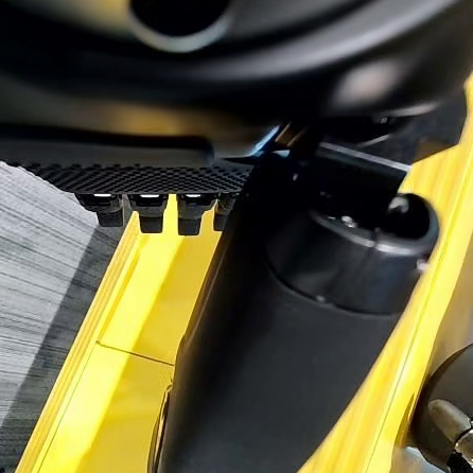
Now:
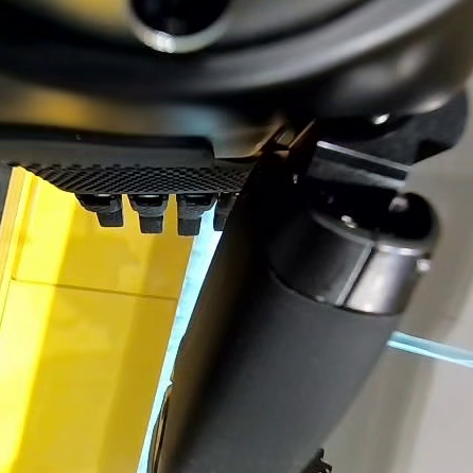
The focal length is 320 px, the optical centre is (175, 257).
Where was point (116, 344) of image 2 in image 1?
hidden
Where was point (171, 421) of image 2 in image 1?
on the gripper
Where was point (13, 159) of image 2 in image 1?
on the gripper
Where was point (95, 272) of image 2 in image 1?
[163, 345]
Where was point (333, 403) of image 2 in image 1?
on the gripper
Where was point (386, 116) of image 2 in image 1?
on the gripper
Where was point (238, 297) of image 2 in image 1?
on the gripper
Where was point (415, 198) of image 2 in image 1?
on the gripper
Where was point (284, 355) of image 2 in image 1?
on the gripper
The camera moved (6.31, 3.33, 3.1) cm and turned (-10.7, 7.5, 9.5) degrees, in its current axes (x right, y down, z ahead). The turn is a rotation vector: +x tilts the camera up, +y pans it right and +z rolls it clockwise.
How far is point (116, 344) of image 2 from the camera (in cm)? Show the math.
Same point in image 1: hidden, so can't triangulate
Estimated depth ≈ 66.9 cm
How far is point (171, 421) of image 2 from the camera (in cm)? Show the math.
Same point in image 1: it moves with the camera, so can't triangulate
Estimated depth ≈ 7.7 cm
